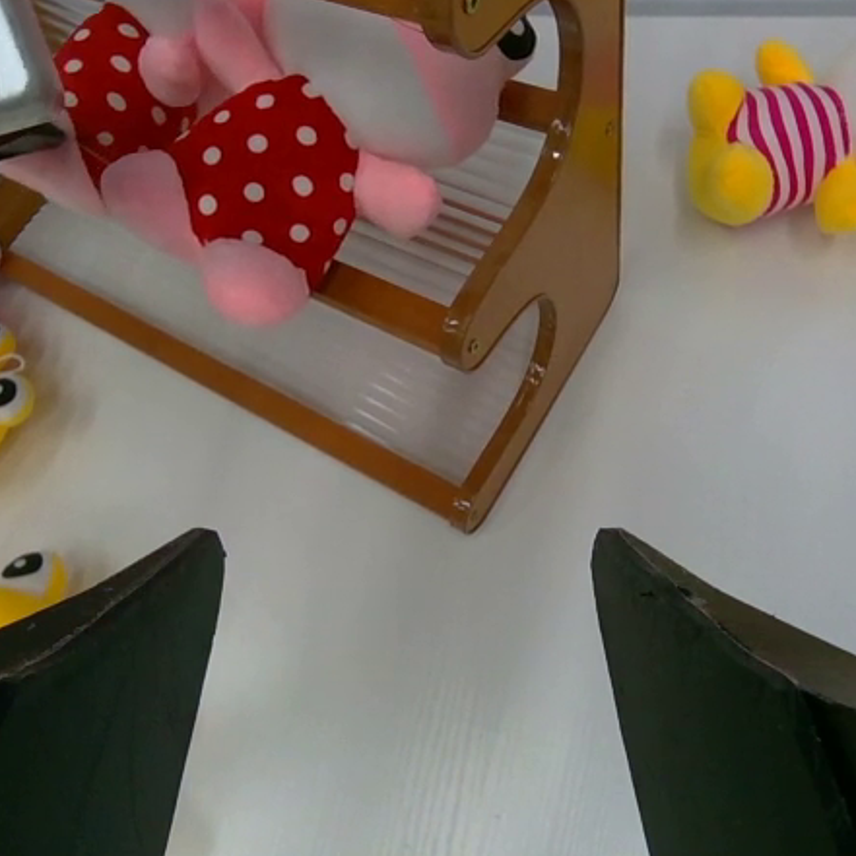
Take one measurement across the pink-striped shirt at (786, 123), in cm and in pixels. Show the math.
Real size ≈ 6.8 cm
Edges: (769, 88), (817, 188)
Apparent size = √((817 - 769)² + (188 - 88)²) = 111 px
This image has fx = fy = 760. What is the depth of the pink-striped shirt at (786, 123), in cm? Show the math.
Depth = focal length · real size / apparent size = 760 · 6.8 / 111 = 46.6 cm
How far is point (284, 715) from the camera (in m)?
0.44
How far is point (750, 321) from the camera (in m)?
0.46
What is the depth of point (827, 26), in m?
0.54
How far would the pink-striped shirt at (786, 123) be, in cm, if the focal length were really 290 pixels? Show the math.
Depth = focal length · real size / apparent size = 290 · 6.8 / 111 = 17.8 cm
